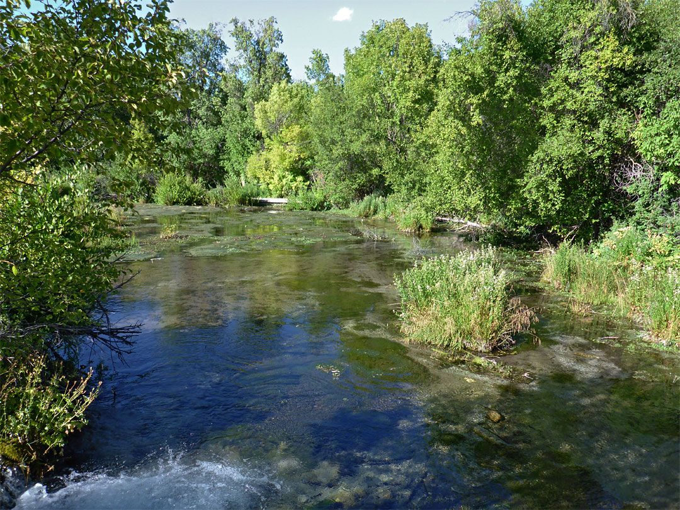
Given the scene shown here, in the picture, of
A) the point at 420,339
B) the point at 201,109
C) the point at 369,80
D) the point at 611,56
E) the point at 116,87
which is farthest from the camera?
the point at 201,109

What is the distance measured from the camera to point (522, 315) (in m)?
9.59

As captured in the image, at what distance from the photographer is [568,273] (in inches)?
503

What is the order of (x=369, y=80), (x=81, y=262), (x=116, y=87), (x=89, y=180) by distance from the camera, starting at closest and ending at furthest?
(x=116, y=87) → (x=81, y=262) → (x=89, y=180) → (x=369, y=80)

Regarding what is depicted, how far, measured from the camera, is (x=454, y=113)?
17297 mm

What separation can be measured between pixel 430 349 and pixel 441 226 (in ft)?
59.4

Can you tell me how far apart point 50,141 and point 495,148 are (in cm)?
1550

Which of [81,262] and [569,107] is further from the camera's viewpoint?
[569,107]

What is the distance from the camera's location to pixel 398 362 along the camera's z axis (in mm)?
8273

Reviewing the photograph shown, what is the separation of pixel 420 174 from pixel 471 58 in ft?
39.5

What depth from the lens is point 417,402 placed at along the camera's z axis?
22.7 ft

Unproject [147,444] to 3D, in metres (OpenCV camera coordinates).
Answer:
(-2.43, 2.40, 5.88)

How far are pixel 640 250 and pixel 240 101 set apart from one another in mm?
48401

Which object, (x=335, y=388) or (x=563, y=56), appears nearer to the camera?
(x=335, y=388)

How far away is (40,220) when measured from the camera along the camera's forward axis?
6316mm

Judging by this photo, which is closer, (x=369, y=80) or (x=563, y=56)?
(x=563, y=56)

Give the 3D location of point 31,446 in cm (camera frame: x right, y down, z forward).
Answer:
(-352, 218, 530)

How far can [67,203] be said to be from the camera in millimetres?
6660

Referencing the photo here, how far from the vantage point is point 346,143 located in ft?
109

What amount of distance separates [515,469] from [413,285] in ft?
15.3

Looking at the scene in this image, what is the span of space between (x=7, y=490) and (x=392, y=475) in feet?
13.4

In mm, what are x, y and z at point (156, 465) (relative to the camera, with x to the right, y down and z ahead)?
(-2164, 2483, 5473)

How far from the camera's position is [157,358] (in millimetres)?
8469
